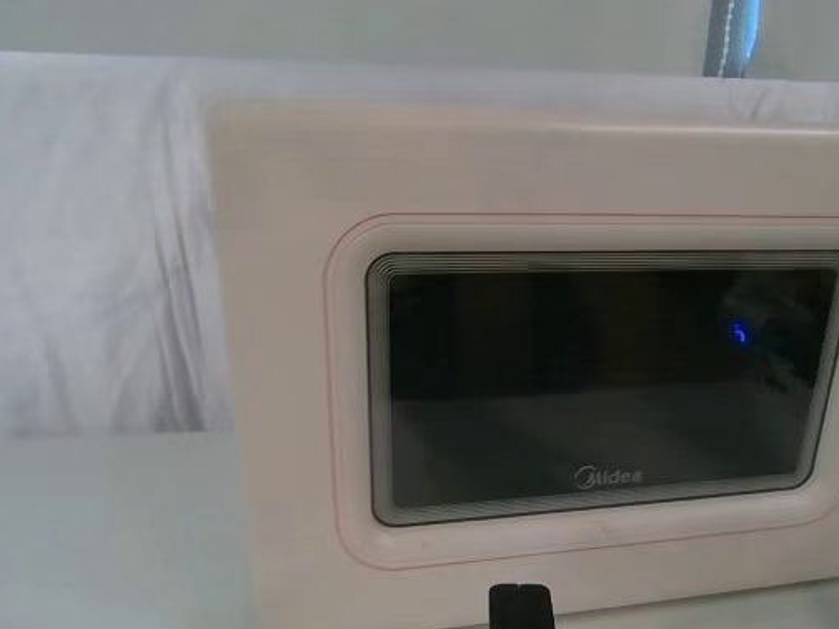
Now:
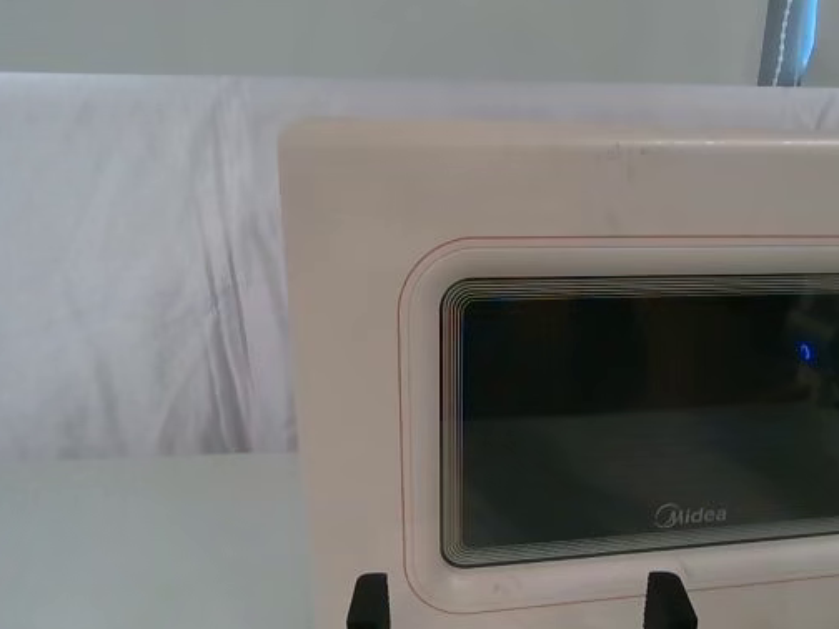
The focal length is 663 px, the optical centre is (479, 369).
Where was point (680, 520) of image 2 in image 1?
[598, 481]
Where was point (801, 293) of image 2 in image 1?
[705, 269]
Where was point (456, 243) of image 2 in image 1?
[378, 219]
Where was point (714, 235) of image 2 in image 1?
[621, 214]
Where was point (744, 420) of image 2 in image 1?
[656, 387]
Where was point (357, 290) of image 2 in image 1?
[284, 263]
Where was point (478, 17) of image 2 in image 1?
[431, 4]
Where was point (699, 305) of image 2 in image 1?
[610, 279]
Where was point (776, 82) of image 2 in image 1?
[721, 72]
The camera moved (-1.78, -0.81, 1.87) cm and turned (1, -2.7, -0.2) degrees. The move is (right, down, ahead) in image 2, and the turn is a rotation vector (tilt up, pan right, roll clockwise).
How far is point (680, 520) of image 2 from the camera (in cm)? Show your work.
In image 1: (598, 481)
Lens distortion: small
With the camera's turn undone = (598, 481) rotated by (-1, 2.7, 0.2) degrees = (631, 495)
Disparity in x = 631 - 680 = -49 px
Pixels from centre = 631 - 479 = 152 px
Depth = (focal length * move right - pixels from centre * move ahead) / disparity = (663 * (-1.78) - 152 * 1.87) / (-49) = (-1180.14 - 284.24) / (-49) = -1464.38 / (-49) = 29.9 cm
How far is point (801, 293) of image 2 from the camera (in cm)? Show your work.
In image 1: (705, 269)
Lens distortion: small
With the camera's turn undone = (705, 269) rotated by (-1, 2.7, 0.2) degrees = (740, 280)
Disparity in x = 740 - 801 = -61 px
Pixels from centre = 740 - 479 = 261 px
Depth = (focal length * move right - pixels from centre * move ahead) / disparity = (663 * (-1.78) - 261 * 1.87) / (-61) = (-1180.14 - 488.07) / (-61) = -1668.21 / (-61) = 27.3 cm
